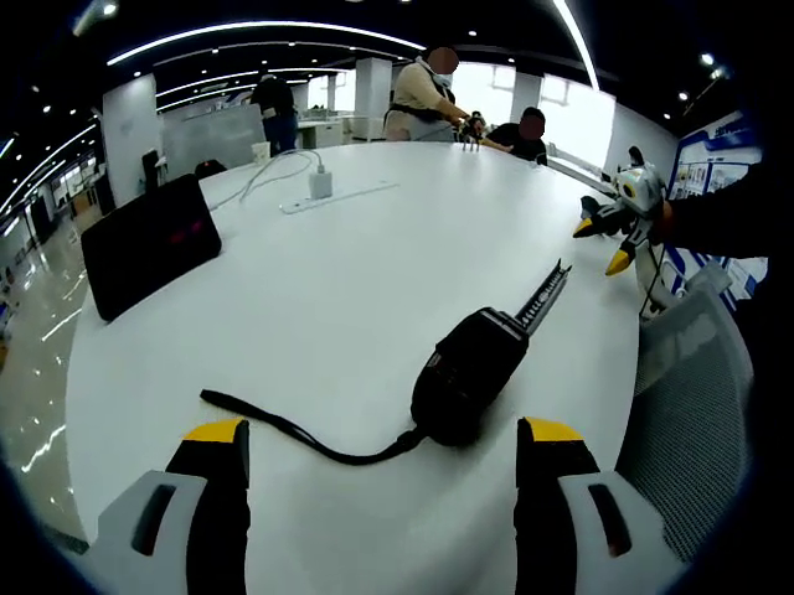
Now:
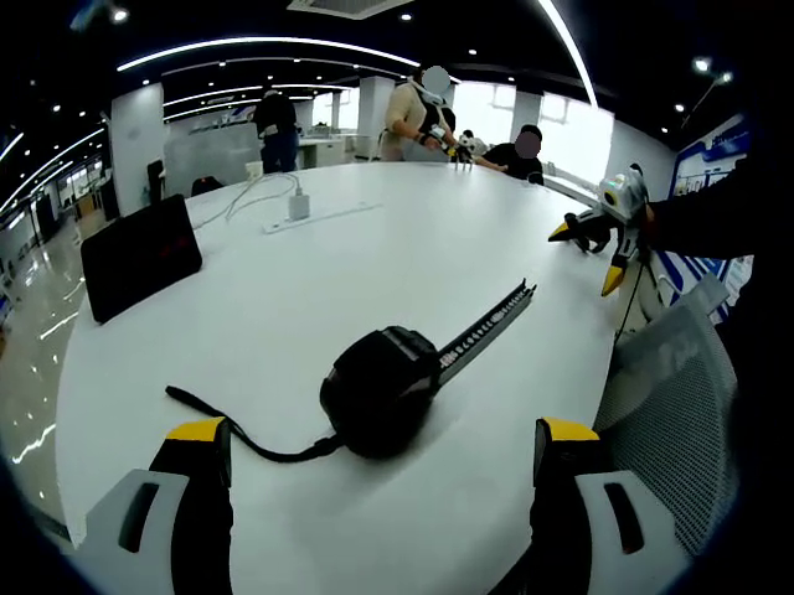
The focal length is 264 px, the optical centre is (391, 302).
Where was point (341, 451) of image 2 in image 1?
[424, 444]
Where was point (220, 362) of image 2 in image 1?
[261, 356]
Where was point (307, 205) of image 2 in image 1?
[329, 183]
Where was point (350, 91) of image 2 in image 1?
[346, 73]
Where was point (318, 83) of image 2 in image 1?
[313, 66]
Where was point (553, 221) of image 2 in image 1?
[569, 204]
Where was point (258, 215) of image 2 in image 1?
[273, 195]
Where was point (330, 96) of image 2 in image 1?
[325, 78]
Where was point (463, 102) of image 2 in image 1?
[462, 83]
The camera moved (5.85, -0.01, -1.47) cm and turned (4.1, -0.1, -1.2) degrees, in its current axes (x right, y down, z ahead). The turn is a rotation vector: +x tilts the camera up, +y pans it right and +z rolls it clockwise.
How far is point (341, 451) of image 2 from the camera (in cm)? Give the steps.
In image 1: (424, 444)
Lens distortion: too large to triangulate
Depth by eye ≈ 17.6 cm
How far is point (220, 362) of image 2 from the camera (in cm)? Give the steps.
In image 1: (261, 356)
Lens distortion: too large to triangulate
Depth by eye ≈ 22.7 cm
